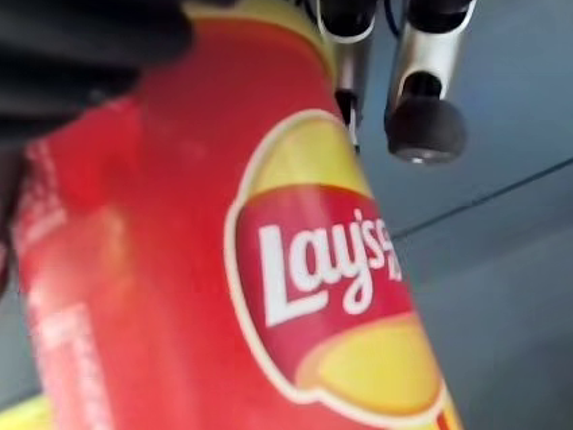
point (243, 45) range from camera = 7.4 cm
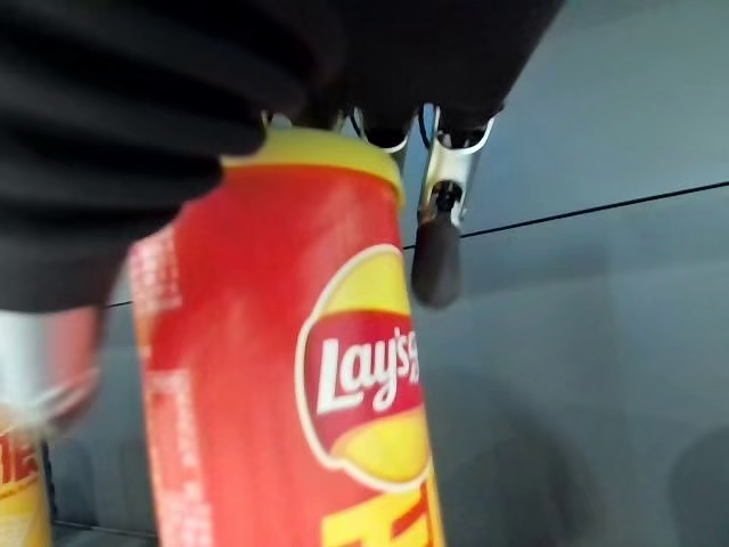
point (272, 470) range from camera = 6.3 cm
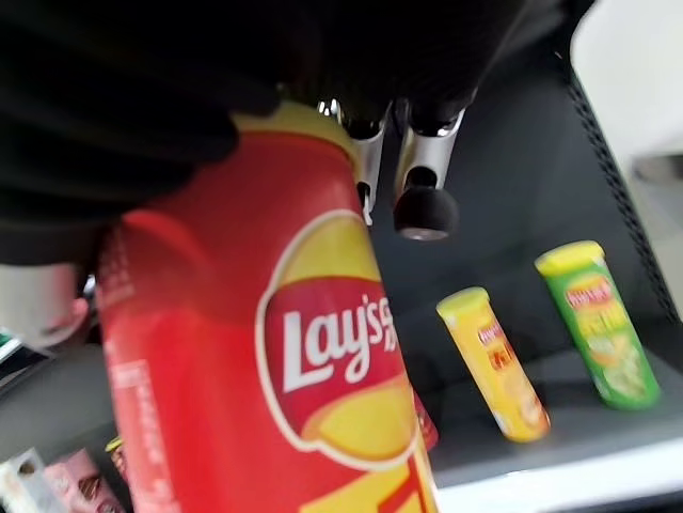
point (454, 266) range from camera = 53.0 cm
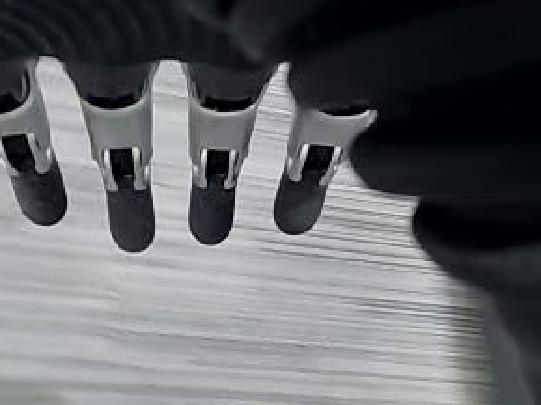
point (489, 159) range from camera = 7.2 cm
